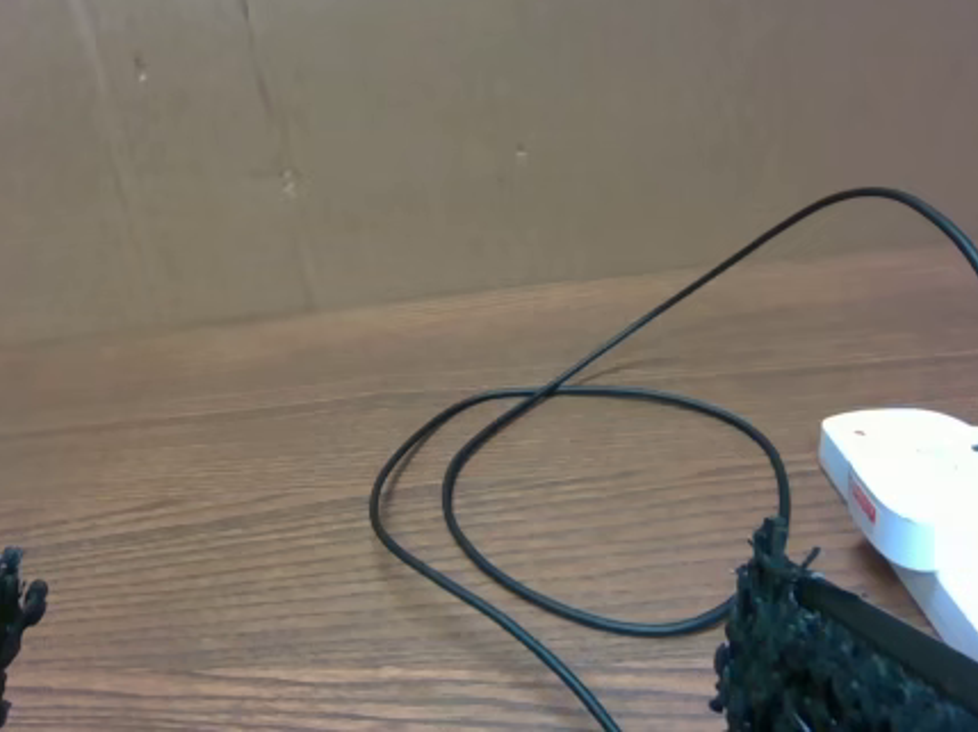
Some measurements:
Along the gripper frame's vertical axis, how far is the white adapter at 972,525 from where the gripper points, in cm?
10.6 centimeters down
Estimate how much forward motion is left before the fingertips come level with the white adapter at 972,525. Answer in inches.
~5.5 inches
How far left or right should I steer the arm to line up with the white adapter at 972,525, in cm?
21.2 centimeters right
